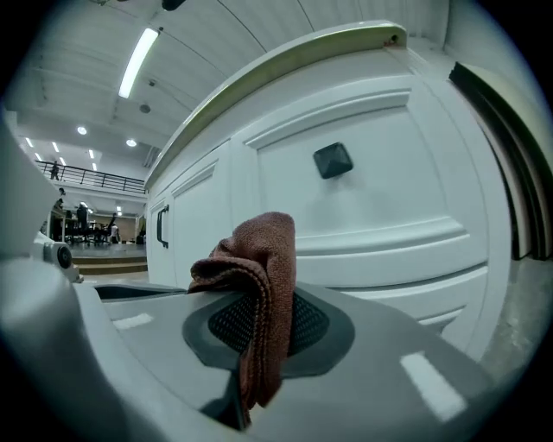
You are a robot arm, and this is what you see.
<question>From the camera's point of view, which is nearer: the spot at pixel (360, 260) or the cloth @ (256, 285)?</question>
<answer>The cloth @ (256, 285).</answer>
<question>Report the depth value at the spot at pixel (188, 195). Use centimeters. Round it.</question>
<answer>26 centimeters.</answer>
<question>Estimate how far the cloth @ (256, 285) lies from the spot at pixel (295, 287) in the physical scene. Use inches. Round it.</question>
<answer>1 inch.</answer>
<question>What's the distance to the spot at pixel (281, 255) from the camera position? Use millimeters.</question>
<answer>84 millimeters.</answer>
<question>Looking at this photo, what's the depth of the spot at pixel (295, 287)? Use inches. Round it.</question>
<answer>3 inches.</answer>
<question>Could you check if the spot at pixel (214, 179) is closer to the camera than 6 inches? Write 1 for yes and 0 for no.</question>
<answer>0</answer>
